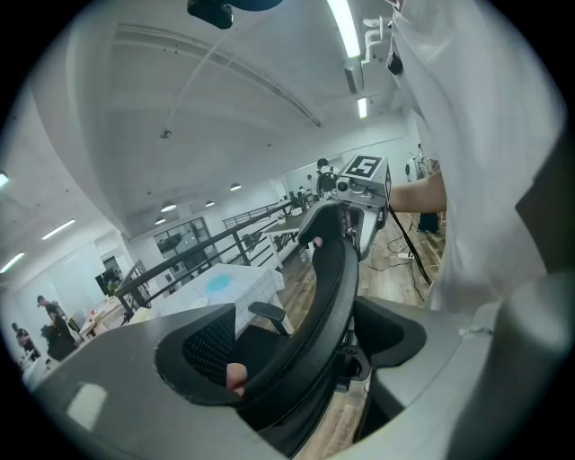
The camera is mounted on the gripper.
Query: From where the camera stands, is pixel (286, 287) or pixel (400, 167) closer?
A. pixel (286, 287)
B. pixel (400, 167)
Result: A.
Query: If you stretched a string from pixel (306, 265) straight to pixel (400, 167), how long would it be?
A. 2.09 m
B. 4.39 m
C. 0.99 m
Result: B.
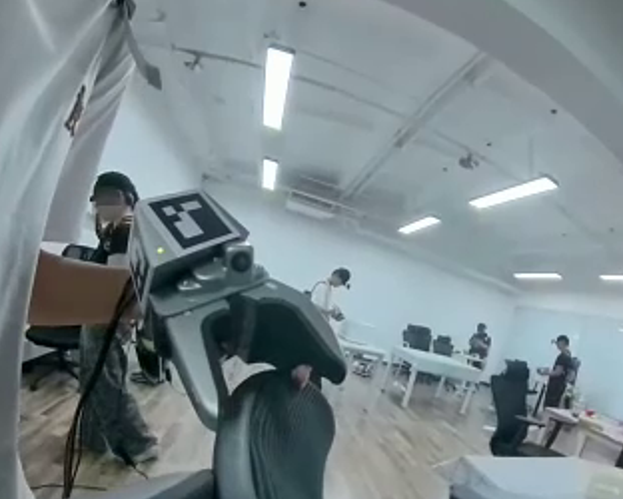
Query: From where the camera stands, is pixel (488, 90) or pixel (568, 258) closer?
A. pixel (488, 90)
B. pixel (568, 258)
Result: A.
Query: If you stretched a string from pixel (568, 258) straight to pixel (366, 306), how long would it be?
A. 4.25 m
B. 8.38 m
Result: A.
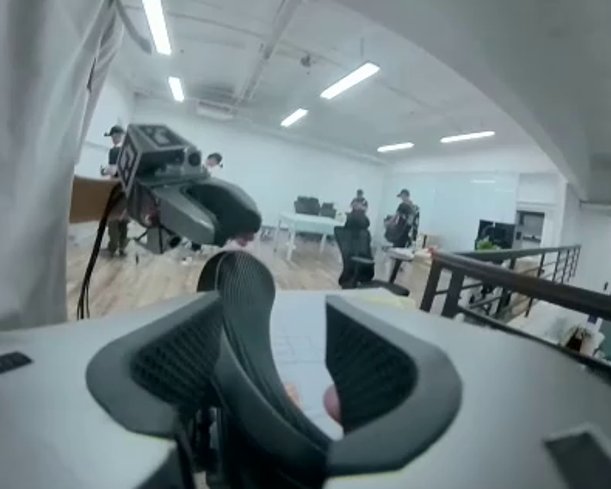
Query: From where the camera stands, is pixel (412, 170) or pixel (124, 53) closer?
A. pixel (124, 53)
B. pixel (412, 170)
Result: A.
Query: If you stretched a string from pixel (160, 39) straight to pixel (412, 170), how long would it be?
A. 6.02 m
B. 9.97 m
Result: A.
